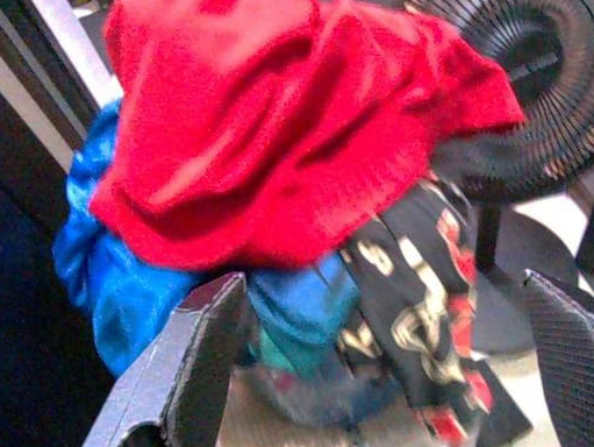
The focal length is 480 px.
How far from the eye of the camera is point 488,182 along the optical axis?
1.897 feet

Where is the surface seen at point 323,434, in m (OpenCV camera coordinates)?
(0.032, 0.251, 0.561)

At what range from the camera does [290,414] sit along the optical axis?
542 millimetres

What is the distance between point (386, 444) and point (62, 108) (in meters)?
0.96

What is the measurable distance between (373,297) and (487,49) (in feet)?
1.18

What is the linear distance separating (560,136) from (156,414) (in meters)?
0.60

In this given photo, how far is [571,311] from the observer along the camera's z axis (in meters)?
0.08

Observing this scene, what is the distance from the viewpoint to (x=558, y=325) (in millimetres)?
90

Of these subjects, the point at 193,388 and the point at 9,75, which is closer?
the point at 193,388

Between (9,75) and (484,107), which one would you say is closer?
(484,107)

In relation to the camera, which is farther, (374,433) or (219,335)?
(374,433)

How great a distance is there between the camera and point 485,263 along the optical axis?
859 mm

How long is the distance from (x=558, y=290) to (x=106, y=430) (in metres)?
0.09

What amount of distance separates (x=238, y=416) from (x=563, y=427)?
21.69 inches

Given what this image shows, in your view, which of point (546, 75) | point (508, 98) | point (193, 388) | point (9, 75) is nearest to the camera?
point (193, 388)

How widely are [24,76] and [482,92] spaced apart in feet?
3.32

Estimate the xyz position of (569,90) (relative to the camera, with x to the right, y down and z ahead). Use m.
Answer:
(0.310, -0.152, 0.525)

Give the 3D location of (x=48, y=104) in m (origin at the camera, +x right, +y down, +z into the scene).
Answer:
(-0.541, -0.260, 1.071)

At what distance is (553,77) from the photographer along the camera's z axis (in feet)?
1.69

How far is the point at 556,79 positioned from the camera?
517 millimetres

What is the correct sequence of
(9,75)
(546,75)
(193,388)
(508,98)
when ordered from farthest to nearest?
(9,75), (546,75), (508,98), (193,388)

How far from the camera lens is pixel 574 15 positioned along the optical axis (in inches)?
19.31

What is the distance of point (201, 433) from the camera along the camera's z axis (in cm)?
8.3
